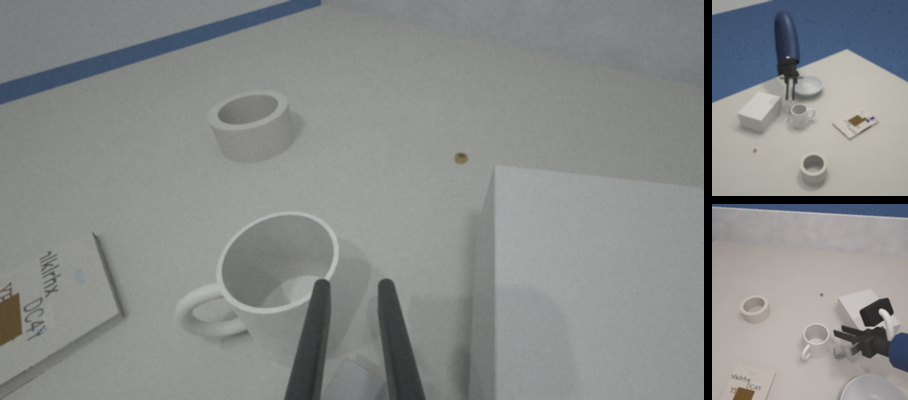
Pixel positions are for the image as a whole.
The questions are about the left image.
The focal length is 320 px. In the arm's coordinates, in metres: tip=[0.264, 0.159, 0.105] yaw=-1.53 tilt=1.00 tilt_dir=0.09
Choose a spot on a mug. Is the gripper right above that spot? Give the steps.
Mug: pixel (273, 278)
Going straight down, the gripper lands at: (365, 370)
Error right in the image ~ -0.071 m
Error up in the image ~ 0.065 m
Image right, in the arm's axes = (cos(yaw), sin(yaw)) = (cos(-1.53), sin(-1.53)) = (0.041, -0.999)
Image up, in the arm's axes = (-sin(yaw), cos(yaw)) = (0.999, 0.041)
Move = error right * image right + error up * image up = -0.071 * (0.041, -0.999) + 0.065 * (0.999, 0.041) = (0.062, 0.074) m
Goal = tip + move = (0.264, 0.159) + (0.062, 0.074) = (0.326, 0.233) m
Distance to move = sqrt(0.062**2 + 0.074**2) = 0.097 m
Lined up (within 0.02 m)? 0.097 >= 0.02, so no
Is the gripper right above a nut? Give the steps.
Nut: pixel (461, 158)
Going straight down, the gripper lands at: (365, 370)
Error right in the image ~ 0.118 m
Error up in the image ~ 0.225 m
Image right, in the arm's axes = (cos(yaw), sin(yaw)) = (cos(-1.53), sin(-1.53)) = (0.041, -0.999)
Image up, in the arm's axes = (-sin(yaw), cos(yaw)) = (0.999, 0.041)
Move = error right * image right + error up * image up = 0.118 * (0.041, -0.999) + 0.225 * (0.999, 0.041) = (0.230, -0.109) m
Goal = tip + move = (0.264, 0.159) + (0.230, -0.109) = (0.494, 0.050) m
Distance to move = sqrt(0.230**2 + (-0.109)**2) = 0.255 m
Lined up (within 0.02 m)? 0.255 >= 0.02, so no
